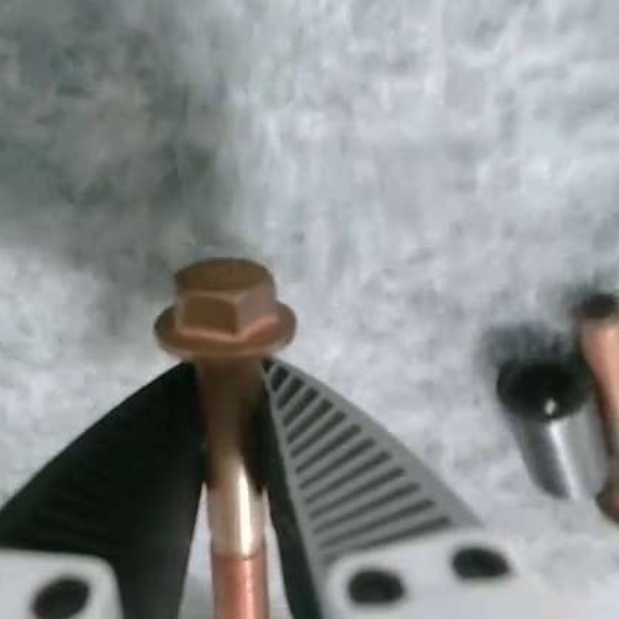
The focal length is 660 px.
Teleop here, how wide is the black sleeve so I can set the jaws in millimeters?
17mm

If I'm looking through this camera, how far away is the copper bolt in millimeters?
100mm

